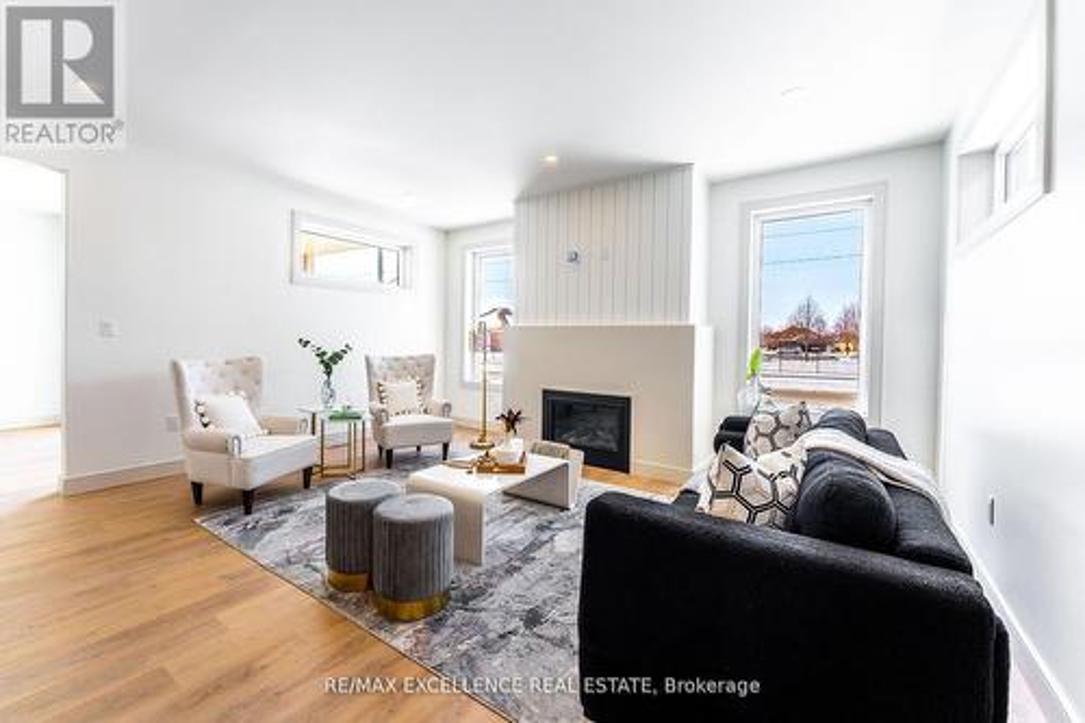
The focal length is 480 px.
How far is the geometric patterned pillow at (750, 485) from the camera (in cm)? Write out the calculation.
Edges: (703, 473), (796, 496)
True size ≈ 31.0 cm
Size in pixels = sqrt((796 - 703)^2 + (496 - 473)^2) = 96 px
Distance = focal length * true size / size in pixels = 480 * 31.0 / 96 = 155.0 cm
